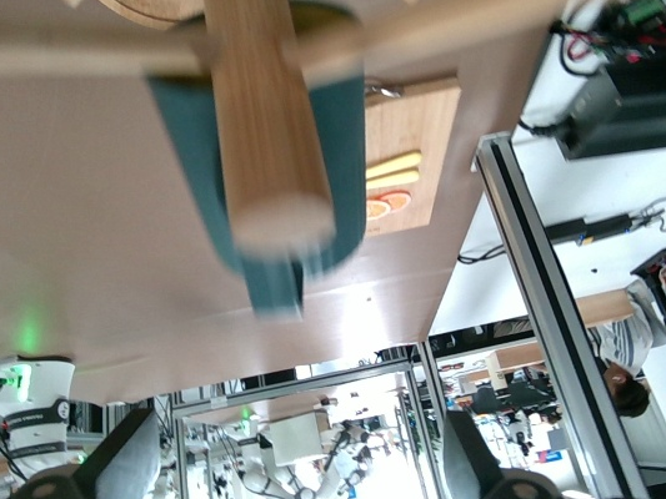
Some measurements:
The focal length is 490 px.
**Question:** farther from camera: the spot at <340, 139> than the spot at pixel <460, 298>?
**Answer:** No

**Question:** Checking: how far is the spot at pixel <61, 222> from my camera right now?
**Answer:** 61.3 centimeters

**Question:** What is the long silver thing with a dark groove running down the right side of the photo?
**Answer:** It is a metal frame bar, like an aluminum extrusion.

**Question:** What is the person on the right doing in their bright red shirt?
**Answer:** The shirt isn't red; it looks light grey or white.

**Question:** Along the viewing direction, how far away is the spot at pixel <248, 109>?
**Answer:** 12.1 centimeters

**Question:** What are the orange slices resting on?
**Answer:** The orange slices are on a wooden cutting board.

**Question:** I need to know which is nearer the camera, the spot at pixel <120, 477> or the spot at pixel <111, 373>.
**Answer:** The spot at pixel <120, 477>

